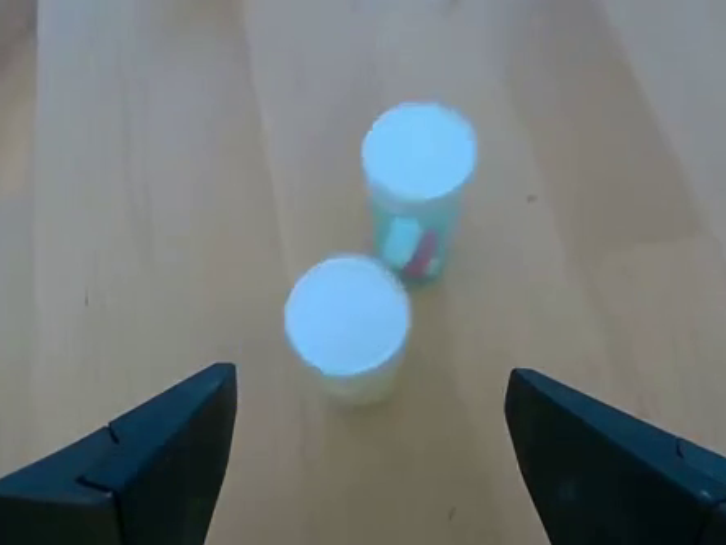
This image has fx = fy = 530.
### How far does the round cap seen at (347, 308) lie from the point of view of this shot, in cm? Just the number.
11.5

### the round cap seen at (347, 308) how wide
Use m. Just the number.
0.027

